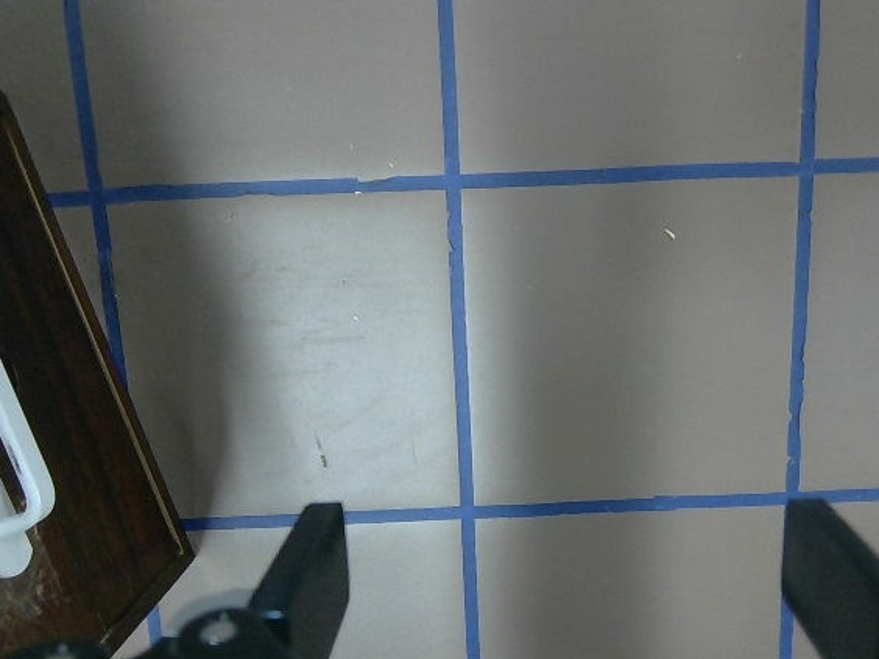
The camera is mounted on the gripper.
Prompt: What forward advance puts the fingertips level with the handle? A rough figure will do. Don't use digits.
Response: one hundred seventy-four millimetres

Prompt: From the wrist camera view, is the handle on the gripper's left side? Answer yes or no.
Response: yes

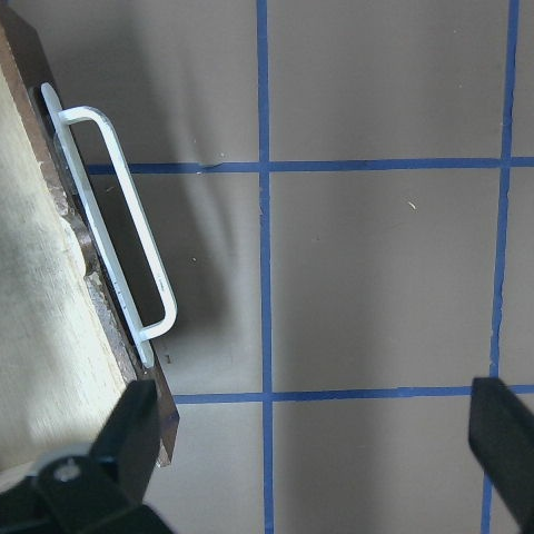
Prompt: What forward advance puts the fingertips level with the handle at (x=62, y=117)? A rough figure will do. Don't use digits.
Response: two hundred eight millimetres

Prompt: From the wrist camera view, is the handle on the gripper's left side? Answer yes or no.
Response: yes

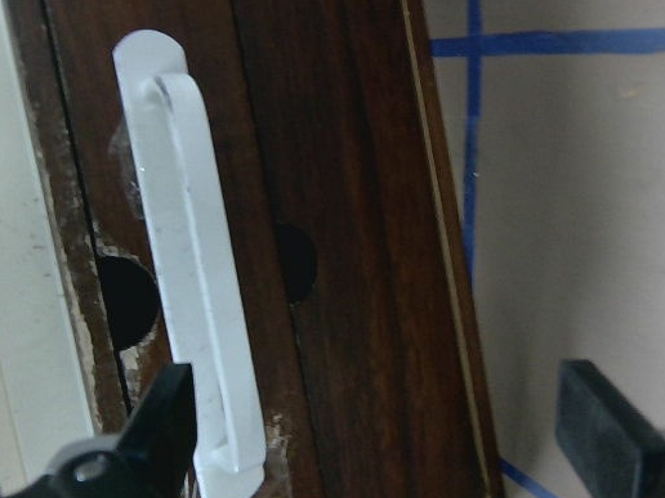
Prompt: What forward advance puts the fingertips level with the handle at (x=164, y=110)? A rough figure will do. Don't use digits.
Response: one hundred millimetres

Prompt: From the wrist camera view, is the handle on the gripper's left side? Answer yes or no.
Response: yes

